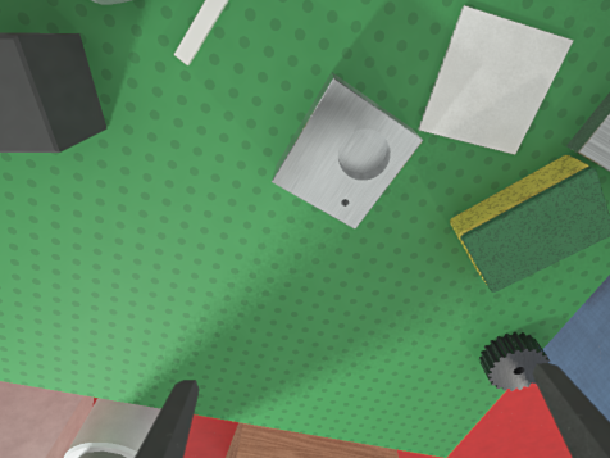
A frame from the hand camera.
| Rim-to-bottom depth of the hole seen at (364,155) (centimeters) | 1.3 |
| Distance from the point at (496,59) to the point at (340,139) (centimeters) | 10.9 |
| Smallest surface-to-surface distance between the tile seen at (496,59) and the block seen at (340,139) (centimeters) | 0.5 |
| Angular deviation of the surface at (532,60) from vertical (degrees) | 90 |
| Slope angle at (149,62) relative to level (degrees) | 0 |
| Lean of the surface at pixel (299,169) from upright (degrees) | 90 |
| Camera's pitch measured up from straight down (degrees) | 29 |
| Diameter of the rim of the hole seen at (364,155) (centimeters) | 3.2 |
